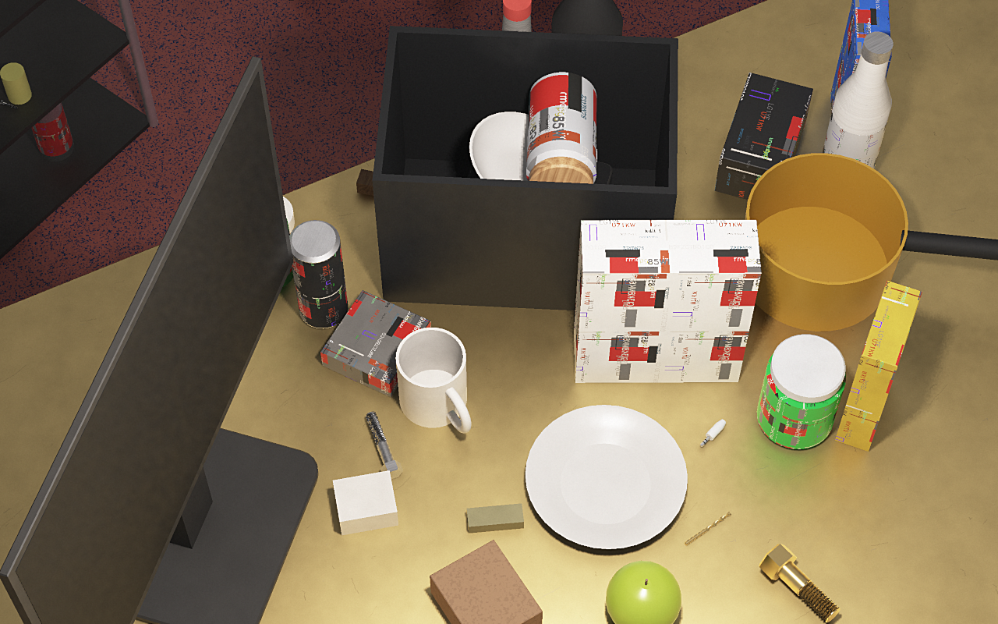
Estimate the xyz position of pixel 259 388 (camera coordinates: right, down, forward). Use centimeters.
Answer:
(-25.2, 8.1, 200.7)

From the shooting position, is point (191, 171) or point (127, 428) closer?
point (127, 428)

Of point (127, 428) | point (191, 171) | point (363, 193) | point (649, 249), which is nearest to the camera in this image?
point (127, 428)

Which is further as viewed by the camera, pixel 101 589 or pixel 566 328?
pixel 566 328

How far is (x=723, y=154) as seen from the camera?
209.4 cm

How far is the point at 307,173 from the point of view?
3.255 m

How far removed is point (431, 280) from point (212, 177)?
43.4cm

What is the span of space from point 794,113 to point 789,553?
20.66 inches

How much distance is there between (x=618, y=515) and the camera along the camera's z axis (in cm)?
192.3

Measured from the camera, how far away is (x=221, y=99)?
334.1 centimetres

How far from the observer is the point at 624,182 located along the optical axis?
84.60 inches

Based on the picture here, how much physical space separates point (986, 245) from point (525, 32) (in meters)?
0.526

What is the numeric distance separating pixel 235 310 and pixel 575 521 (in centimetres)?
40.6

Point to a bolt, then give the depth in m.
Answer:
(383,446), 1.953 m

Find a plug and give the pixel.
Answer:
(713, 431)

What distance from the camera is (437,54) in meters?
2.009

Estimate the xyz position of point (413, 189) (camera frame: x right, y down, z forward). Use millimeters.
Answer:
(-85, -121, 1890)

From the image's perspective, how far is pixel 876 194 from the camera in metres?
2.063

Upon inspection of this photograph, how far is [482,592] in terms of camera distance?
6.031ft
